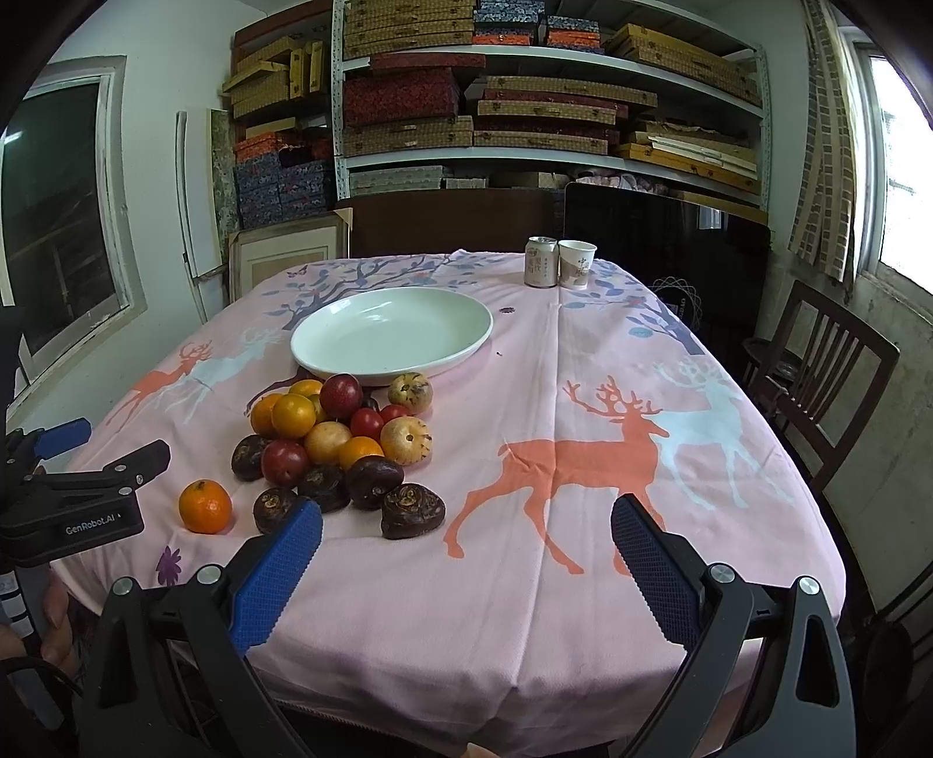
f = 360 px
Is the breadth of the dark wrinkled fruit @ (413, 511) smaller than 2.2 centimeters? no
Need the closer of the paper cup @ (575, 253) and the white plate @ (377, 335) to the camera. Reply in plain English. Between the paper cup @ (575, 253) and the white plate @ (377, 335), the one more in the foreground is the white plate.
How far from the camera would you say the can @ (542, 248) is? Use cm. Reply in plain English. The distance between the lens and the can @ (542, 248) is 60.4 centimeters.
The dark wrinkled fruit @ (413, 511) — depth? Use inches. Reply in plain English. Relative to the camera, the dark wrinkled fruit @ (413, 511) sits at a depth of 8.9 inches.
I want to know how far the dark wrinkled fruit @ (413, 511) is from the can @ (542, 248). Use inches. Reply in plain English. As the crow flies, the dark wrinkled fruit @ (413, 511) to the can @ (542, 248) is 21.2 inches.
